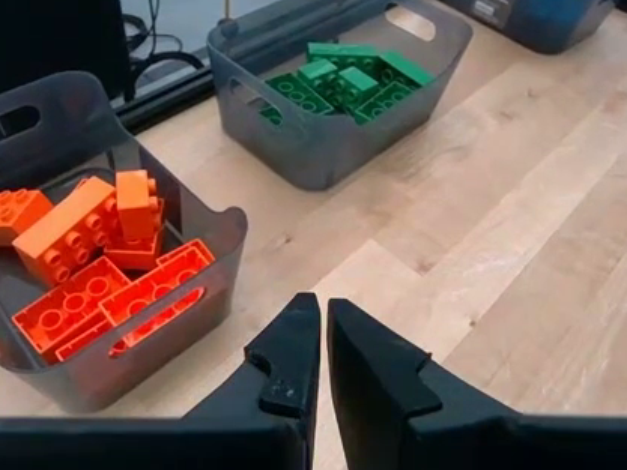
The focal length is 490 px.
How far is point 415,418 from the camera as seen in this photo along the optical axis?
0.06 metres

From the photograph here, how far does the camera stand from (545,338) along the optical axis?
0.33m

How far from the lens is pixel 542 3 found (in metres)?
0.54

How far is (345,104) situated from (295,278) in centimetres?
17.3

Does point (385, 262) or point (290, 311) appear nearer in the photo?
point (290, 311)

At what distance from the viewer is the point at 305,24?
455 millimetres

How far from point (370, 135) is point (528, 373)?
0.650 feet

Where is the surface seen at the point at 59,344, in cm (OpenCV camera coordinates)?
(-14.2, 6.1, 26.0)

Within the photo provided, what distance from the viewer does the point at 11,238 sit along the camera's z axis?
29.3cm

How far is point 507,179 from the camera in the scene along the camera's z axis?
0.43 metres

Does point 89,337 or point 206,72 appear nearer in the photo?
point 89,337

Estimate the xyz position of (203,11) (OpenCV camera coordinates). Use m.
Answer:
(-0.501, -1.019, 2.187)

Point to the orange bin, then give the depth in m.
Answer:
[75, 251], 0.281 m

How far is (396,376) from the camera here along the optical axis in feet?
0.23

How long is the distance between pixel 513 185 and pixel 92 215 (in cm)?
33.1

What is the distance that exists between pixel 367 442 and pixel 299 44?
0.45 meters

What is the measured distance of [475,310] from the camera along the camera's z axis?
0.34 meters
